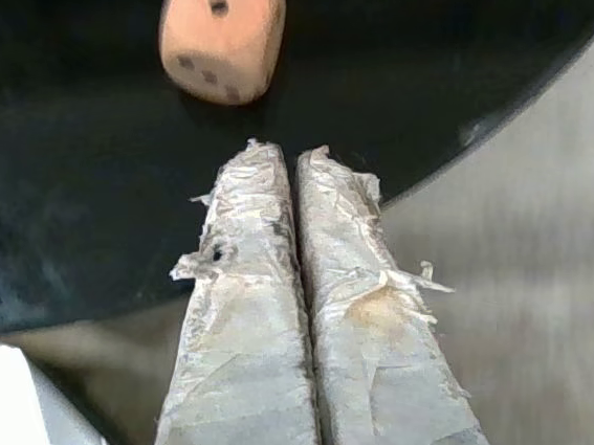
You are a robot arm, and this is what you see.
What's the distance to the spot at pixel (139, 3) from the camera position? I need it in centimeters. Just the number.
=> 34.5
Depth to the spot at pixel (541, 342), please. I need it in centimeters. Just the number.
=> 70.1
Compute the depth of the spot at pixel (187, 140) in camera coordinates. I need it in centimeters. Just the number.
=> 31.7
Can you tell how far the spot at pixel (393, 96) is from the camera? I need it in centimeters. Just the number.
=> 32.5
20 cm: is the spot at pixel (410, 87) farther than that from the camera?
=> yes
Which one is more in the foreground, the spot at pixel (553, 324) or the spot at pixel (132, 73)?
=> spot at pixel (132, 73)
